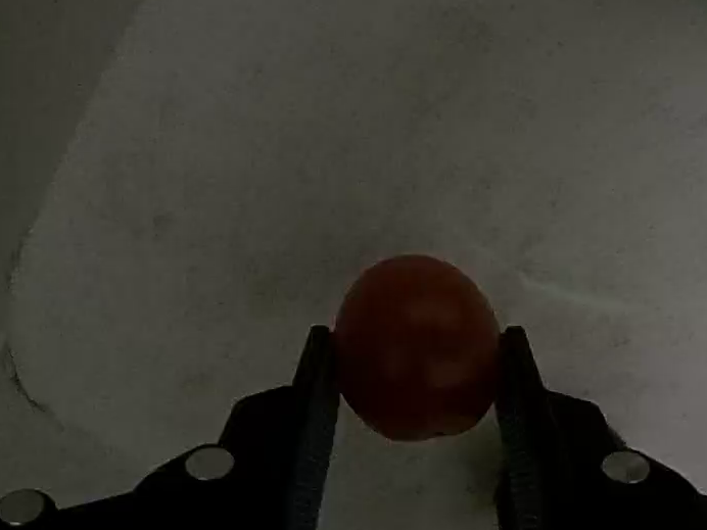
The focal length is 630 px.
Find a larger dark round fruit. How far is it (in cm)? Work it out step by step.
Pixel: (419, 337)
Endpoints: (417, 255), (417, 439)
Span in the image = 439 − 255 = 184 px
Physical span ≈ 3.4 cm
Depth = focal length × physical span ÷ span in the image = 630 × 3.4 ÷ 184 = 11.6 cm
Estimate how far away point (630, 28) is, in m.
0.17
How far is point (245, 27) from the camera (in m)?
0.16
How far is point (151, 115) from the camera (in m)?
0.16
